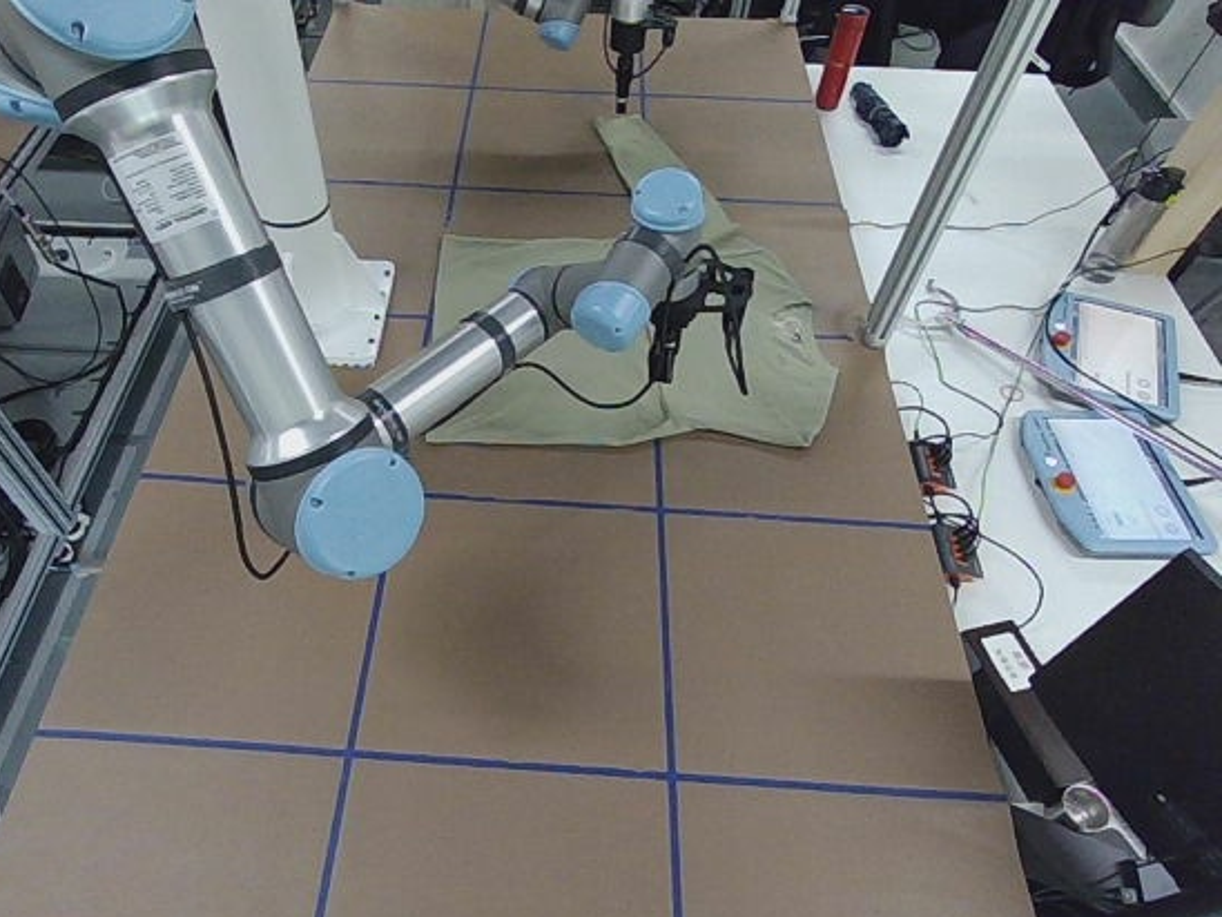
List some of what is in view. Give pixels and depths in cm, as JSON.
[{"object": "black laptop computer", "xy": [1136, 699], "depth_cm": 87.5}, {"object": "red cylindrical bottle", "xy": [848, 34], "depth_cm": 196.1}, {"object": "grey water bottle", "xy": [1133, 213], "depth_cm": 166.3}, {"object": "dark blue folded umbrella", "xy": [879, 119], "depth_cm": 200.8}, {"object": "orange black electronics board", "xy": [933, 456], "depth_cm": 137.6}, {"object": "long pink grabber stick", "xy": [1133, 422], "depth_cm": 143.7}]
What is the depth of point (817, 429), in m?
1.329
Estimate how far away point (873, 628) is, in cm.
112.2
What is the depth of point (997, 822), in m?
0.977
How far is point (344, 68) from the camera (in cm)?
199.8
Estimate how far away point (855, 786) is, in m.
1.002
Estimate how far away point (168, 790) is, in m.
0.997
